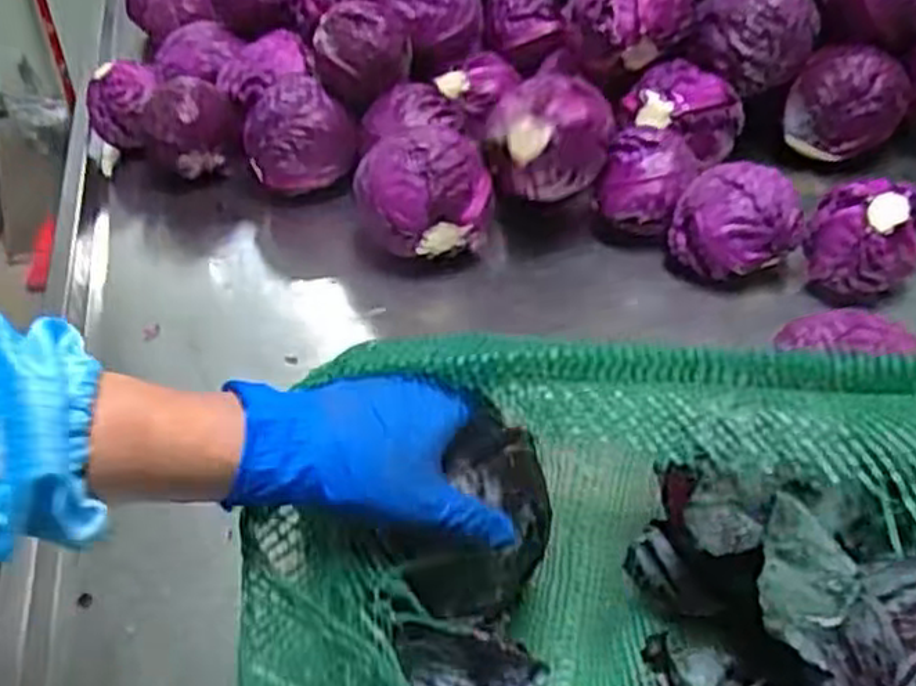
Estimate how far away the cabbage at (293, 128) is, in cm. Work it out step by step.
Edges: (297, 74), (297, 198)
True size ≈ 12.7 cm
Size in pixels = 198 − 74 = 124 px
Focal length ≈ 950 px
Depth = focal length × true size ÷ size in pixels = 950 × 12.7 ÷ 124 = 97.3 cm
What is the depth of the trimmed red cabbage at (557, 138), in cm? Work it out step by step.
Edges: (549, 70), (549, 205)
True size ≈ 11.9 cm
Size in pixels = 205 − 70 = 135 px
Depth = focal length × true size ÷ size in pixels = 950 × 11.9 ÷ 135 = 83.7 cm
